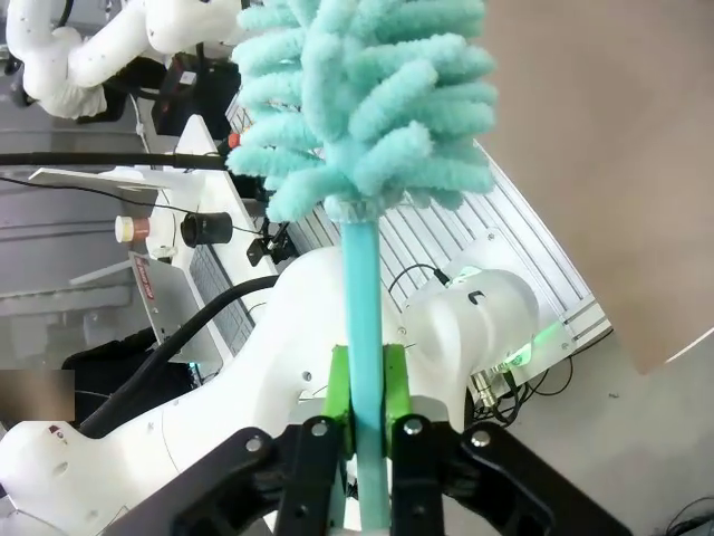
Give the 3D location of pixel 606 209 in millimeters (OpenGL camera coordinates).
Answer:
(279, 76, -394)

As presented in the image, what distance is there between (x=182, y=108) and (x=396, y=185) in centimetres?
236.6

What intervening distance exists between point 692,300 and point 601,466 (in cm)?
109.6

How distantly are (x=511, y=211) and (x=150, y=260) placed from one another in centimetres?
95.0

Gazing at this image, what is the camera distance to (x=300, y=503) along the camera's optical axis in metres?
0.077

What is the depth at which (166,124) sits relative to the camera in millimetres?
2059

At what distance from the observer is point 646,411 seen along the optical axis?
1005 mm

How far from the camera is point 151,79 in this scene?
2.285 meters

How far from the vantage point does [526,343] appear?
1.897 ft

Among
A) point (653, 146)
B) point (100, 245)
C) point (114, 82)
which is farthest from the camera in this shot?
point (100, 245)

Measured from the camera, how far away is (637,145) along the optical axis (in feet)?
1.170

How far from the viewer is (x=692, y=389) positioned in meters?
0.904

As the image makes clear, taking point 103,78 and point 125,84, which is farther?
point 125,84

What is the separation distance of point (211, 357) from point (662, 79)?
3.594 feet

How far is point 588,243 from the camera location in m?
0.413

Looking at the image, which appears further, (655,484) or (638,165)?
(655,484)

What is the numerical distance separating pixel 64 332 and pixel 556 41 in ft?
10.369

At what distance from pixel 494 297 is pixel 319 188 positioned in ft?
1.537

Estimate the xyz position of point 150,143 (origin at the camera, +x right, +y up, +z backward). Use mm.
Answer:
(-1994, 1275, -3369)

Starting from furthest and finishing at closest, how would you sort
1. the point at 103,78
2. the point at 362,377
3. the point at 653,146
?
the point at 103,78, the point at 653,146, the point at 362,377

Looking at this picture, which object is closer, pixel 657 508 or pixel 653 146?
pixel 653 146

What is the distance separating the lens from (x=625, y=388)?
1.057 meters

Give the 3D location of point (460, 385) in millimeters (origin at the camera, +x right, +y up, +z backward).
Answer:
(103, -110, -391)
